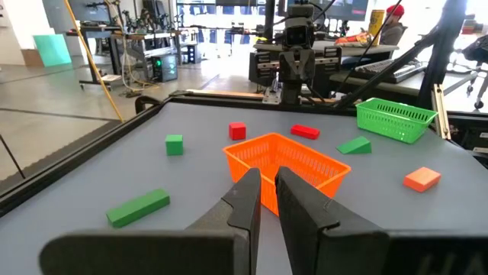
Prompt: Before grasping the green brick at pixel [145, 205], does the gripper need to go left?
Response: yes

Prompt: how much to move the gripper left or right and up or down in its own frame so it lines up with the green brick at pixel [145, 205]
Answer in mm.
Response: Aligning the claw with the green brick at pixel [145, 205] in gripper coordinates takes 142 millimeters left and 133 millimeters down.

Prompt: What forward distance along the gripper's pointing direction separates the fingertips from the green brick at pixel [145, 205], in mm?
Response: Along where the gripper points, the separation between its tips and the green brick at pixel [145, 205] is 174 millimeters.

